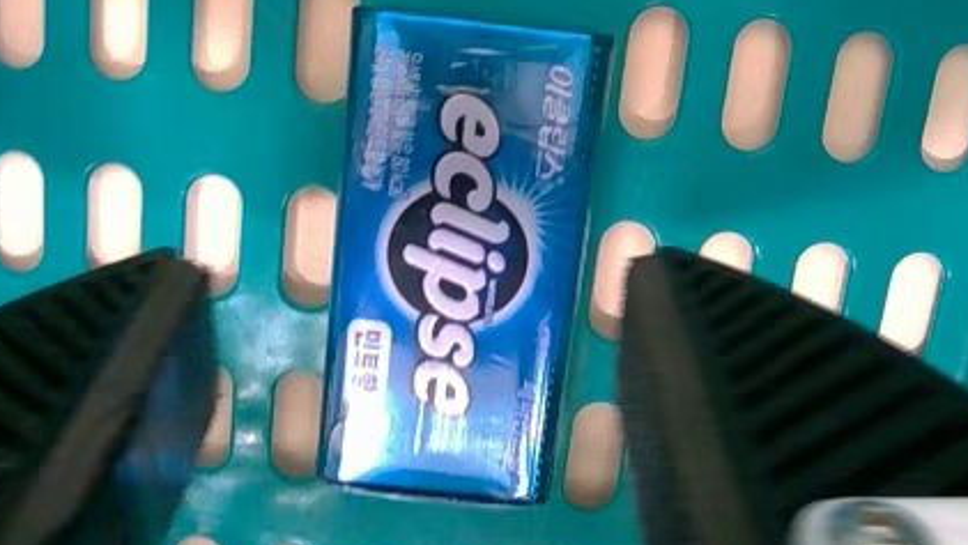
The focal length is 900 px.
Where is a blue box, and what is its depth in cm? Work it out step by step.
Position in the image: (472, 116)
Edge pixels: (437, 492), (483, 23)
Size in pixels = √((483 - 437)² + (492 - 23)²) = 471 px
Real size ≈ 7.7 cm
Depth = focal length · real size / size in pixels = 900 · 7.7 / 471 = 14.7 cm
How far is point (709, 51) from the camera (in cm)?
15.4
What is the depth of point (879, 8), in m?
0.15
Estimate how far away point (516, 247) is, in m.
0.14
